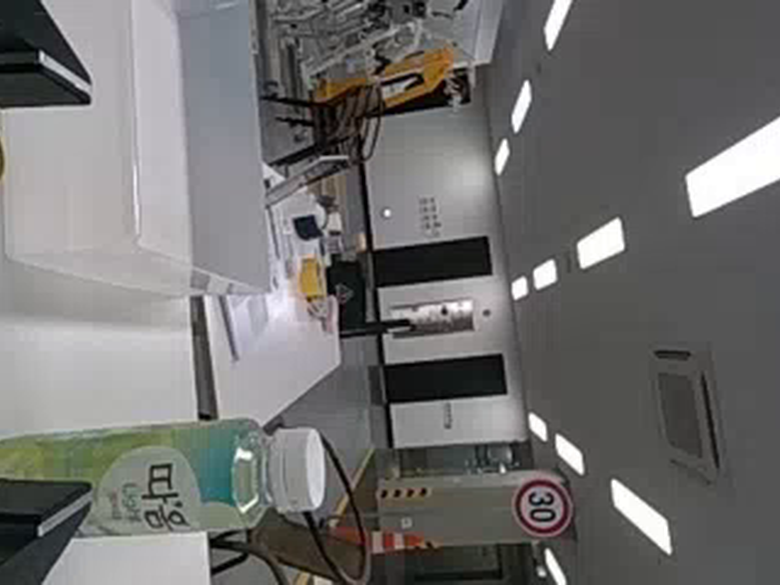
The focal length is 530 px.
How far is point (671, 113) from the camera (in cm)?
333.9
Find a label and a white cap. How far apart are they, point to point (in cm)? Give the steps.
Label: pixel (147, 491), depth ~ 25.2 cm
White cap: pixel (298, 469), depth ~ 25.3 cm
Offset across the image ~ 7.3 cm
Depth offset = 25.3 - 25.2 = 0.1 cm
Total distance = sqrt(offset across the image**2 + depth offset**2) = sqrt(7.3**2 + 0.1**2) = 7.3 cm
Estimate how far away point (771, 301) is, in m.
2.58
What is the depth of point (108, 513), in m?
0.26
